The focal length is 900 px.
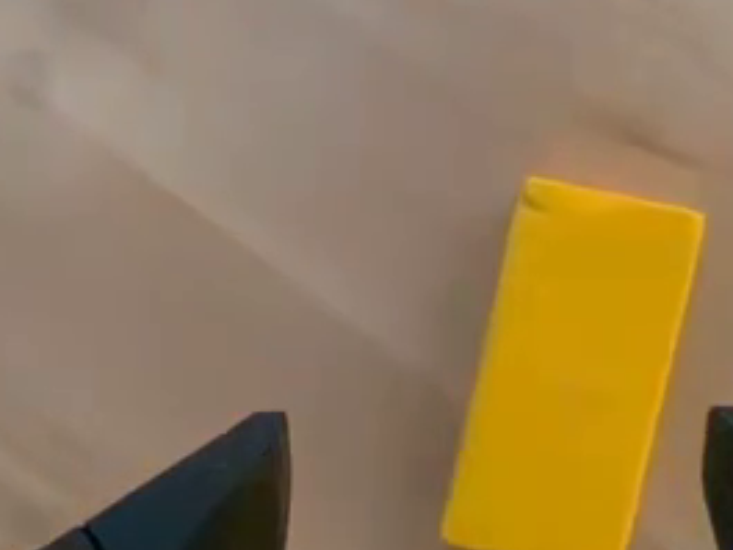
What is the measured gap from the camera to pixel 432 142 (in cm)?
16.1

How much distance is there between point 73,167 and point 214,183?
0.028 m

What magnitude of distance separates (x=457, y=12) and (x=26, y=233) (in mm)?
92

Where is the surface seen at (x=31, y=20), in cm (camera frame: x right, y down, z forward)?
(-6.4, -4.8, 17.6)

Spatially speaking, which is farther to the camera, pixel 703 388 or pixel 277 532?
pixel 703 388

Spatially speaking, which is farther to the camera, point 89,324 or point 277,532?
point 89,324

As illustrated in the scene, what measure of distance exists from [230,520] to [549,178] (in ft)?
0.310

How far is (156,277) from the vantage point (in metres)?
0.171

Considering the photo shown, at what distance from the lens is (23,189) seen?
17.6 centimetres

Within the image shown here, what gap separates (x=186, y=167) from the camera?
0.170 meters

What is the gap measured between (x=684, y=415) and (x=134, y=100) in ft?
0.379

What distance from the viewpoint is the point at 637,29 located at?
0.504 feet

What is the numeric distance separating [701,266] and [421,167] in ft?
0.170

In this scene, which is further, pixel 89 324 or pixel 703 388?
pixel 89 324

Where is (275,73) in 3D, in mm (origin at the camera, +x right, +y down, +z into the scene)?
(-16, -37, 166)

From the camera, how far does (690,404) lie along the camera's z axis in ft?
0.497

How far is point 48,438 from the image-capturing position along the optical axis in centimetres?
17.5

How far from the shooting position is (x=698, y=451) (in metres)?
0.151

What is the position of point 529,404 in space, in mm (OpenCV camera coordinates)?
(26, 21, 143)

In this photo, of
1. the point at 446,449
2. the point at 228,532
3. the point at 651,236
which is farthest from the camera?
the point at 446,449

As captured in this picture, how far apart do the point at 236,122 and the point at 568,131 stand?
0.060m

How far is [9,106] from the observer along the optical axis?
6.96 inches

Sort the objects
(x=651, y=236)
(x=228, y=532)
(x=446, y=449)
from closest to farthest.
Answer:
(x=228, y=532), (x=651, y=236), (x=446, y=449)
